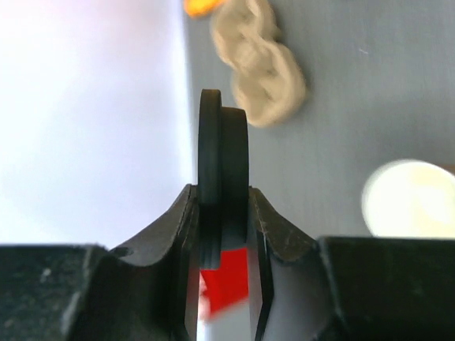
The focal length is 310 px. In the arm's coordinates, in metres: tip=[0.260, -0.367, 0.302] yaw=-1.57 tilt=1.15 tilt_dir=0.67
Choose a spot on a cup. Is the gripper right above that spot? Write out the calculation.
Cup: at (412, 199)
Where the gripper would land: (405, 164)
Error right in the image ≈ 0.001 m
Error up in the image ≈ -0.032 m
Image right, in the arm's axes = (cos(yaw), sin(yaw)) = (cos(-1.57), sin(-1.57)) = (0.001, -1.000)
Image up, in the arm's axes = (-sin(yaw), cos(yaw)) = (1.000, 0.001)
Move = error right * image right + error up * image up = 0.001 * (0.001, -1.000) + (-0.032) * (1.000, 0.001) = (-0.032, -0.001) m
Goal = tip + move = (0.260, -0.367) + (-0.032, -0.001) = (0.228, -0.368) m
Distance to move = sqrt((-0.032)^2 + (-0.001)^2) = 0.032 m
Lined up (within 0.02 m)? 0.032 >= 0.02, so no
